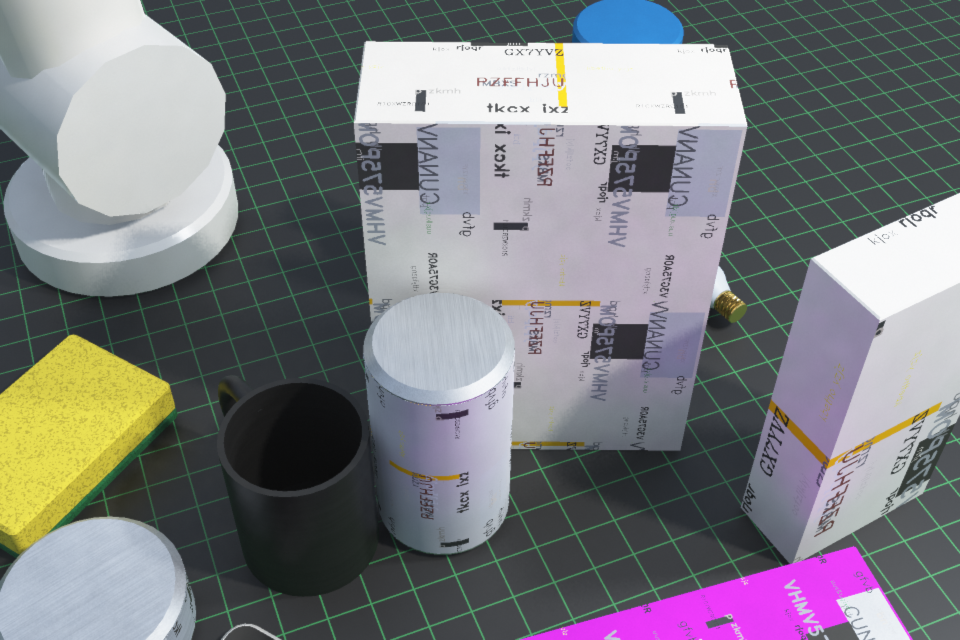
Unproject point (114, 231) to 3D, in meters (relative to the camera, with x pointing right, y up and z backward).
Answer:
(-0.213, 0.052, -0.693)

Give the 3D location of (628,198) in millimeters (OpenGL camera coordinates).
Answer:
(63, 51, -503)

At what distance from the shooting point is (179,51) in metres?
0.633

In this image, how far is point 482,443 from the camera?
525 mm

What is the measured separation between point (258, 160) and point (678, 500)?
37.0 centimetres

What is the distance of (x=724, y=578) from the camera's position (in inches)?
22.64

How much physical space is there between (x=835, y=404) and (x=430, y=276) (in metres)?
0.184

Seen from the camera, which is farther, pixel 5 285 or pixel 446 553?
pixel 5 285

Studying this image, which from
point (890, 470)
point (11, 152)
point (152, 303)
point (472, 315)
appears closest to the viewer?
point (472, 315)

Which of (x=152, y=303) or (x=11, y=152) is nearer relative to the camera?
(x=152, y=303)

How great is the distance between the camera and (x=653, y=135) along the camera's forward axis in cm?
47.9

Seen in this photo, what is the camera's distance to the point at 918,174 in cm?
78.8

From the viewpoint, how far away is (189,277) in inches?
28.23

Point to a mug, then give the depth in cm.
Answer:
(295, 456), 59.2 cm

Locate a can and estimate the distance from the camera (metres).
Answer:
(441, 420), 0.504 metres

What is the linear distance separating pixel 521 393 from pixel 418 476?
8.4 centimetres

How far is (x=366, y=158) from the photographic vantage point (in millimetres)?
488

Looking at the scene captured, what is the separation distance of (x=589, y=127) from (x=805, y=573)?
228 millimetres

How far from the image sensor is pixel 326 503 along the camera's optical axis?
0.519 meters
